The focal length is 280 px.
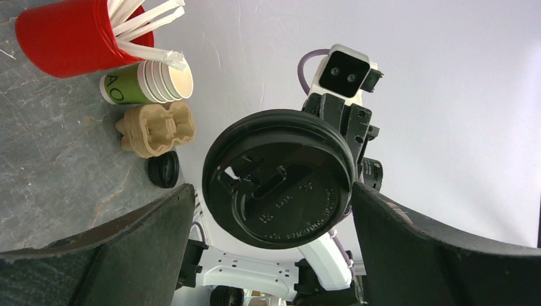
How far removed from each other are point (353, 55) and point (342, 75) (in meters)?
0.021

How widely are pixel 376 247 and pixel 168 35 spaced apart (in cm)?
78.3

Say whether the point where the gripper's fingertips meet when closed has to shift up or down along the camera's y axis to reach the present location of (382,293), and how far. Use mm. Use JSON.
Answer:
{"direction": "down", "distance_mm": 35}

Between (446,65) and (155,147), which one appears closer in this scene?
(155,147)

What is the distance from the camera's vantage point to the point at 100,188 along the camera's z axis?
50.9 centimetres

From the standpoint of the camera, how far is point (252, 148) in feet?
0.443

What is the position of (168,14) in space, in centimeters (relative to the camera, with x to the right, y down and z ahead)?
(-17.8, -23.4, 45.9)

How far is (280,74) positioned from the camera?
723mm

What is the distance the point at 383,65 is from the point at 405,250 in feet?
2.269

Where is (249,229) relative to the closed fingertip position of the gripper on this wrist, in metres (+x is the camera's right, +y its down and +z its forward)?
(-0.013, 0.026, 0.013)

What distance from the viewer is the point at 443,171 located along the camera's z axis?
2.433ft

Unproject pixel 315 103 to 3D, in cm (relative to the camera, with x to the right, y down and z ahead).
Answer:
(4.0, -4.9, 27.1)

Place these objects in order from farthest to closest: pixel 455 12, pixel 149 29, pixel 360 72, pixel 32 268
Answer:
pixel 455 12 > pixel 149 29 > pixel 360 72 > pixel 32 268

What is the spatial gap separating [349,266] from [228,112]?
498 mm

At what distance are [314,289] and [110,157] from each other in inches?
18.51

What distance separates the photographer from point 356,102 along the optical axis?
0.957ft

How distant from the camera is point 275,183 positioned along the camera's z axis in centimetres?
14.8

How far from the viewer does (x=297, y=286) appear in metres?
0.518

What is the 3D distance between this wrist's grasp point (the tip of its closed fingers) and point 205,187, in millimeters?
36

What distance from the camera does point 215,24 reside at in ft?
2.322

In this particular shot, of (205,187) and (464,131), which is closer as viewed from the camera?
(205,187)

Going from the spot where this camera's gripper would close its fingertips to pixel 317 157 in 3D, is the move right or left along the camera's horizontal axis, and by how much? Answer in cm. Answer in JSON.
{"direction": "right", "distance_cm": 2.3}

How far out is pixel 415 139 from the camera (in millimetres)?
727

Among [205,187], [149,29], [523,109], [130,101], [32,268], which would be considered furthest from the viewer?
[523,109]

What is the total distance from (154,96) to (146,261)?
489 millimetres

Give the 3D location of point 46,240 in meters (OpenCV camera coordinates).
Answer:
(-0.338, 0.128, 0.405)

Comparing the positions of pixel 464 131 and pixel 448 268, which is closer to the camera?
pixel 448 268
